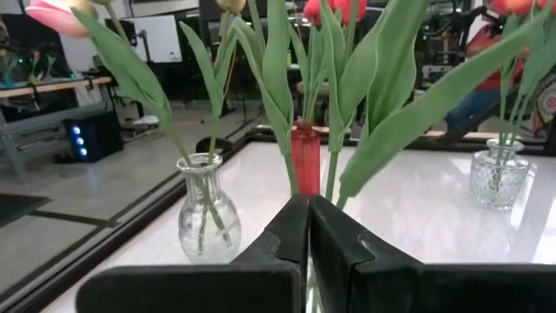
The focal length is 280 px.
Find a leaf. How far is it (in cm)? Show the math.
Position in the image: (217, 105)
Opposite edges: (190, 27), (220, 111)
Size in pixels = sqrt((220 - 190)^2 + (111 - 27)^2) = 89 px
Physical size ≈ 9.1 cm
Depth = focal length * physical size / size in pixels = 280 * 9.1 / 89 = 28.6 cm
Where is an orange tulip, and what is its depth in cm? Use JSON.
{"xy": [53, 16], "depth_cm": 23.2}
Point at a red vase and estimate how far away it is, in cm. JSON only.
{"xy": [306, 137], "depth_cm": 45.8}
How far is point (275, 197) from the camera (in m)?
0.503
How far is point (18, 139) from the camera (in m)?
2.812
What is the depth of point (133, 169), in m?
2.882
